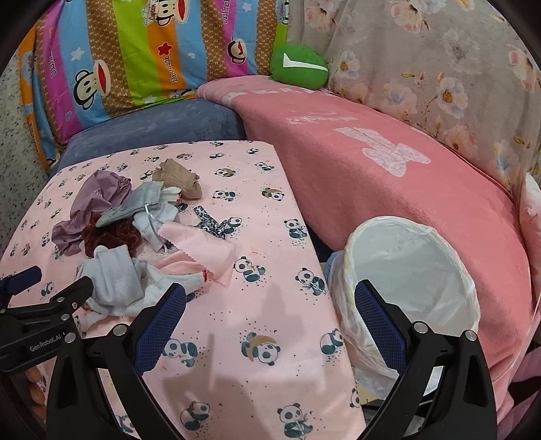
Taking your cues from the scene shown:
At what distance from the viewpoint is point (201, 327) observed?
0.177 m

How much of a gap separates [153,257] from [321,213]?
0.380 metres

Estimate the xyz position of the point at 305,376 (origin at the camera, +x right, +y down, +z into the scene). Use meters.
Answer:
(0.030, 0.132, 0.152)

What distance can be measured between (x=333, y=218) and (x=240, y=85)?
0.792 m

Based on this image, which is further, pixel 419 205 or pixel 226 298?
pixel 419 205

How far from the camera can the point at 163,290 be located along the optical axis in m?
0.175

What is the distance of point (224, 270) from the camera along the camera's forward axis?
0.707 ft

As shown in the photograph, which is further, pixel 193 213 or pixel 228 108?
pixel 228 108

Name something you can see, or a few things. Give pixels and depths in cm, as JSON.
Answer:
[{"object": "white-lined bin", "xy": [413, 271], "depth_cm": 32.3}, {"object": "pink cloth", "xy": [200, 247], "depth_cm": 21.2}, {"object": "pink blanket", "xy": [372, 176], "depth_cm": 35.4}]

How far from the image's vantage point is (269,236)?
0.266m

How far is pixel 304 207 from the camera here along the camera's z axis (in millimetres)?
535

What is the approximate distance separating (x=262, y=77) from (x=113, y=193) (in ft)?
3.590

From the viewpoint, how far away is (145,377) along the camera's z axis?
0.130 metres

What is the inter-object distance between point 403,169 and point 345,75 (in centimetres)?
85.4

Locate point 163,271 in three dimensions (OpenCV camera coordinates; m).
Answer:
(-0.111, 0.045, 0.192)

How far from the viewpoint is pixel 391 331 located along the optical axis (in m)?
0.069

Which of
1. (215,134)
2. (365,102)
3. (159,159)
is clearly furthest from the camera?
(365,102)

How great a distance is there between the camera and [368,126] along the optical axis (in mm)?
560
